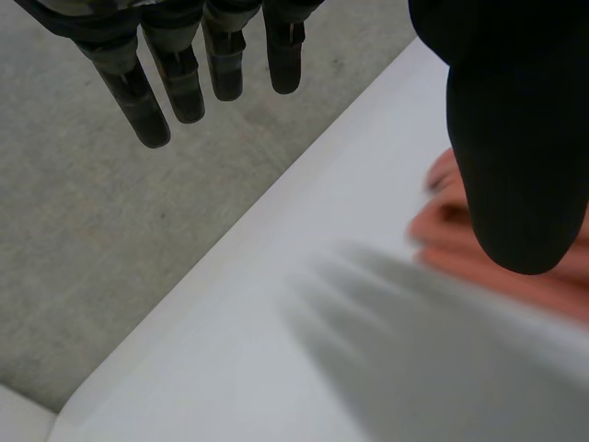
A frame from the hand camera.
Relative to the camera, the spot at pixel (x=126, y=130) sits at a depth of 572mm.
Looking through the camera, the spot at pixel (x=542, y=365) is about 147mm away.
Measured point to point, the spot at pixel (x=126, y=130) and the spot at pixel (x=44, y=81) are 125mm apart.
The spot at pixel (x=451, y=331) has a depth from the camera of 188mm.
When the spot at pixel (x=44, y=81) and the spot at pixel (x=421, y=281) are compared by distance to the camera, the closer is the spot at pixel (x=421, y=281).
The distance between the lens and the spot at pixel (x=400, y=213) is 295mm.
